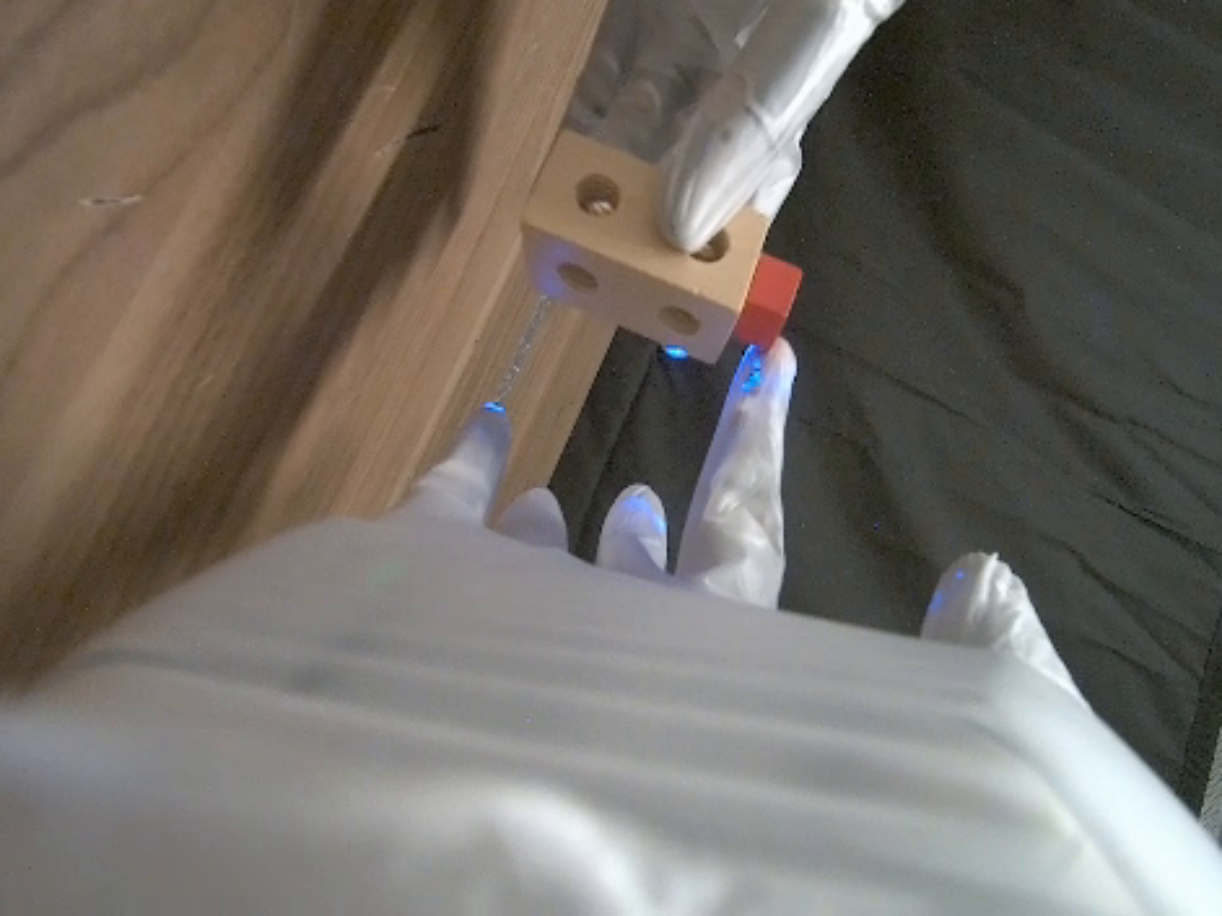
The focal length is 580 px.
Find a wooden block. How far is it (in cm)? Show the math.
Pixel: (608, 265)
Endpoints: (530, 201), (746, 291)
Apparent size = √((746 - 530)² + (291 - 201)²) = 234 px
Actual size ≈ 6.3 cm
Distance = focal length · actual size / apparent size = 580 · 6.3 / 234 = 15.6 cm
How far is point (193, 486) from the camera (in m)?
0.18
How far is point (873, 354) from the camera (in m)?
0.70
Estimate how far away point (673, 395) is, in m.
0.67
